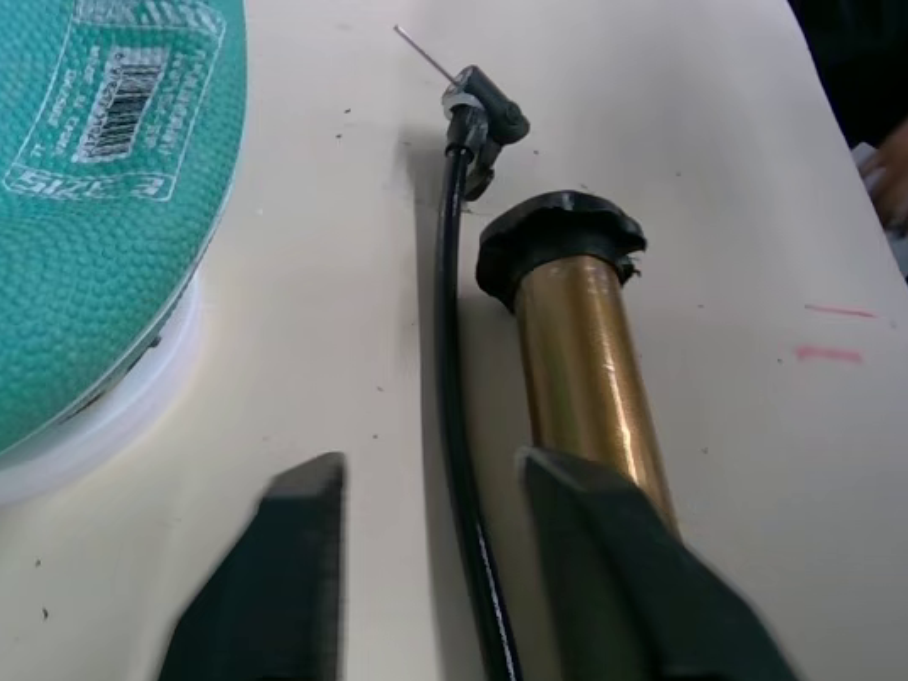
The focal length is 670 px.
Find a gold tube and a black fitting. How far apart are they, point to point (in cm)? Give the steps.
Gold tube: at (583, 382), depth ≈ 15.3 cm
Black fitting: at (553, 227), depth ≈ 17.3 cm
Gap across the image ≈ 4.1 cm
Depth gap = 17.3 - 15.3 = 2.0 cm
Distance = sqrt(gap across the image^2 + depth gap^2) = sqrt(4.1^2 + 2.0^2) = 4.6 cm
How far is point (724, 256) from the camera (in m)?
0.221
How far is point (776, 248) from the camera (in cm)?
22.7
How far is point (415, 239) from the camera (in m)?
0.207
